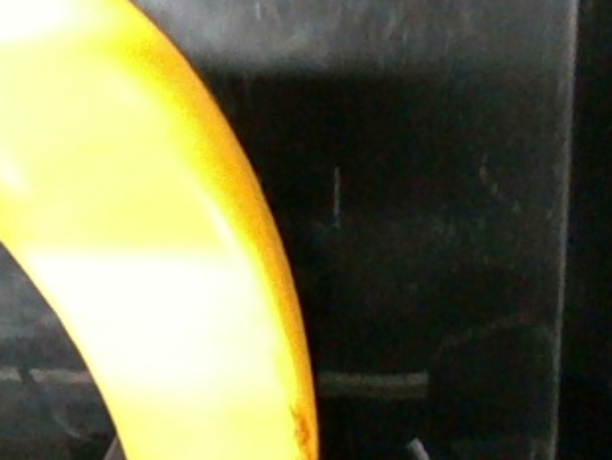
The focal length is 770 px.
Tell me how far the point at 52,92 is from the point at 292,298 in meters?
0.046

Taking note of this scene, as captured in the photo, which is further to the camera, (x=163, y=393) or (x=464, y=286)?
(x=464, y=286)

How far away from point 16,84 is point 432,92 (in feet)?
0.291

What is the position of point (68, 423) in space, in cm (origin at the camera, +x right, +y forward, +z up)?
(-5.1, 16.7, -4.1)

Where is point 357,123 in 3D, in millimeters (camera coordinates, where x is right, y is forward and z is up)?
(10, 156, 22)

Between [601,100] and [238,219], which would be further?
[601,100]

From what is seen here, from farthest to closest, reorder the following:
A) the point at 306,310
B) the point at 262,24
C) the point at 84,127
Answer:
1. the point at 306,310
2. the point at 262,24
3. the point at 84,127

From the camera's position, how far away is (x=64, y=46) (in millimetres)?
95

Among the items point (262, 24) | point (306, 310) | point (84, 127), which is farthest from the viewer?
point (306, 310)

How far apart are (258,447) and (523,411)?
0.092 meters

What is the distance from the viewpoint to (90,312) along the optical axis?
0.106 metres

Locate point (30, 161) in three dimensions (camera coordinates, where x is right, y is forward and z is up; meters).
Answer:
(-0.035, 0.097, 0.009)

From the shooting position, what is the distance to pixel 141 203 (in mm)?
101

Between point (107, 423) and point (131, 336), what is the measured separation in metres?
0.068

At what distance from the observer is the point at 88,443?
0.553 ft

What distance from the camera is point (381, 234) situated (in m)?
0.165

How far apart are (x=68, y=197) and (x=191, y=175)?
0.016 metres

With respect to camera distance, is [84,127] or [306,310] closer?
[84,127]

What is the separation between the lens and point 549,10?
0.156 metres

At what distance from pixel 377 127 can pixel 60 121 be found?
76 millimetres

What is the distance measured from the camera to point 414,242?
167mm

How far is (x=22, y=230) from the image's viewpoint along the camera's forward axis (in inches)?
3.95

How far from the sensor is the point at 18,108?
0.095 meters
